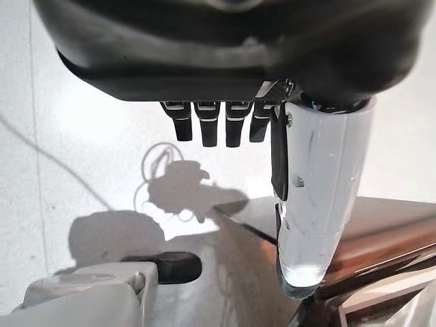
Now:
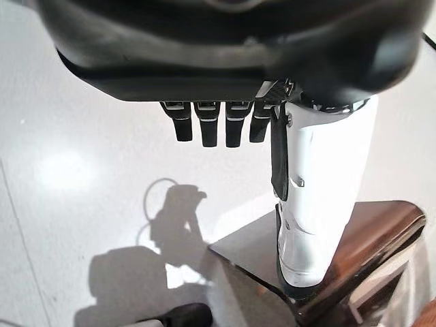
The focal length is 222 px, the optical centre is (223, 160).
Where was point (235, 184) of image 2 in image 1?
[258, 155]
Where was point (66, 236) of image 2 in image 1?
[78, 153]
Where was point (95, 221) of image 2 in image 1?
[109, 147]
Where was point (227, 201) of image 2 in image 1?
[245, 169]
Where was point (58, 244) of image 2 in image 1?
[69, 159]
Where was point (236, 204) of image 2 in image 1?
[253, 174]
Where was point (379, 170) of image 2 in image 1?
[414, 187]
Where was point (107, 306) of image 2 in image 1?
[101, 232]
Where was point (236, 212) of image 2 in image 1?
[252, 183]
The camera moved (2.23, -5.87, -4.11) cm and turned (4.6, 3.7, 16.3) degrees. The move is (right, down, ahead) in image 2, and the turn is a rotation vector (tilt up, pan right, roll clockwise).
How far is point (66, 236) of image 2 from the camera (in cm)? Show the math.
Match in image 1: (78, 153)
Lens distortion: small
With the camera's turn undone = (78, 153) rotated by (-4.6, -3.7, -16.3) degrees = (62, 216)
Parallax in y = 216 - 236 = -20 px
Pixels from centre = 216 - 160 = 56 px
Depth = (focal length * move down - pixels from centre * move ahead) / parallax = (222 * (-5.87) - 56 * (-4.11)) / (-20) = (-1303.14 - (-230.16)) / (-20) = -1072.98 / (-20) = 53.6 cm
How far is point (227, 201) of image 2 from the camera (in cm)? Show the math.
Match in image 1: (245, 169)
Lens distortion: small
With the camera's turn undone = (245, 169) rotated by (-4.6, -3.7, -16.3) degrees = (235, 182)
Parallax in y = 182 - 201 = -19 px
Pixels from centre = 182 - 160 = 22 px
Depth = (focal length * move down - pixels from centre * move ahead) / parallax = (222 * (-5.87) - 22 * (-4.11)) / (-19) = (-1303.14 - (-90.42)) / (-19) = -1212.72 / (-19) = 63.8 cm
